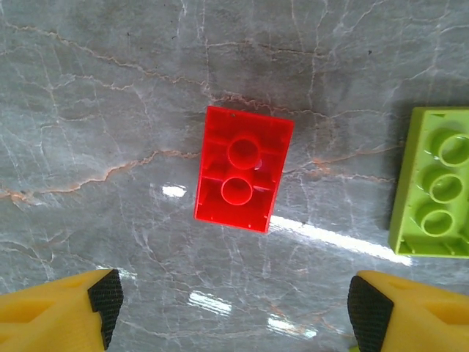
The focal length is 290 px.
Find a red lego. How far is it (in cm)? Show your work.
Pixel: (242, 180)
Edge pixels: (230, 224), (251, 113)
Apparent size = √((251 - 230)² + (224 - 113)²) = 113 px
Physical size ≈ 4.8 cm
Depth = focal length · physical size / apparent size = 290 · 4.8 / 113 = 12.3 cm
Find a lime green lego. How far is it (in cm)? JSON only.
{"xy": [434, 192], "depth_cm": 11.9}
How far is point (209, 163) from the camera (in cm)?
11.8
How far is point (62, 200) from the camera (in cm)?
15.5
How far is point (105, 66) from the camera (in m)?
0.126
